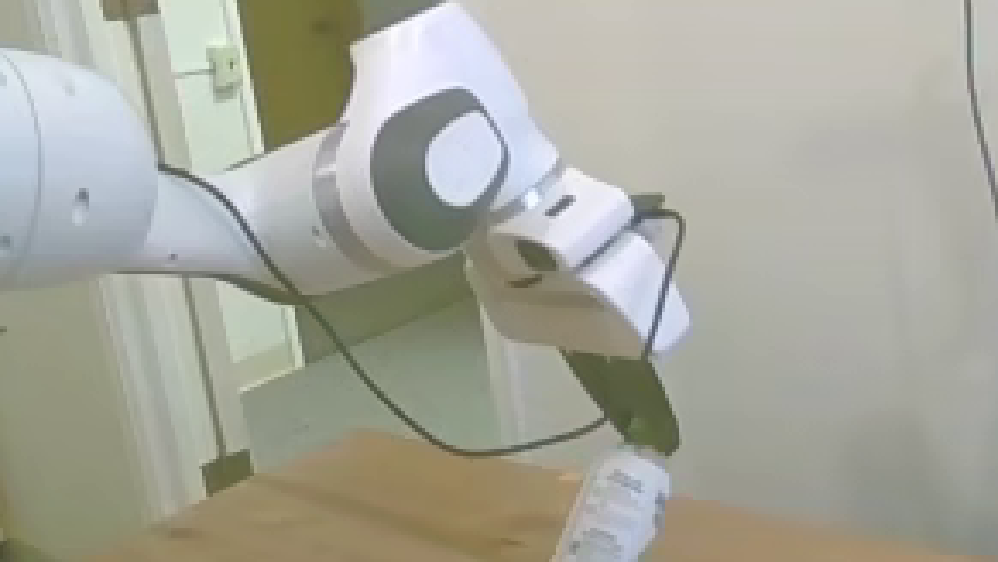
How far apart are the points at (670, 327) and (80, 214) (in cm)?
37.7
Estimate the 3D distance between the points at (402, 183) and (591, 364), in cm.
24.8
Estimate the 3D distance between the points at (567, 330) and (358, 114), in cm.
21.9
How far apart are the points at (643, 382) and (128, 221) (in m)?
0.407
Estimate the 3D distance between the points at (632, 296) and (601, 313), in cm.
3.1
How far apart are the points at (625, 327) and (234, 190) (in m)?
0.249
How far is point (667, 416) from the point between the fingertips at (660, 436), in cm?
3.1
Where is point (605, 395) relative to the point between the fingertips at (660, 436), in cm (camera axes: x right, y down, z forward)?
-3.9, -3.0, -0.5
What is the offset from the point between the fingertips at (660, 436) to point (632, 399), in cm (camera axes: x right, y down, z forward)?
-2.2, -3.0, -3.9
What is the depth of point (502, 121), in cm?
83.1
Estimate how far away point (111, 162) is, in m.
0.588
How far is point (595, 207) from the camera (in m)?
0.824
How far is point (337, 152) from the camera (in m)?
0.763
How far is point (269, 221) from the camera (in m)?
0.795
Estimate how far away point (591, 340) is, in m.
0.884
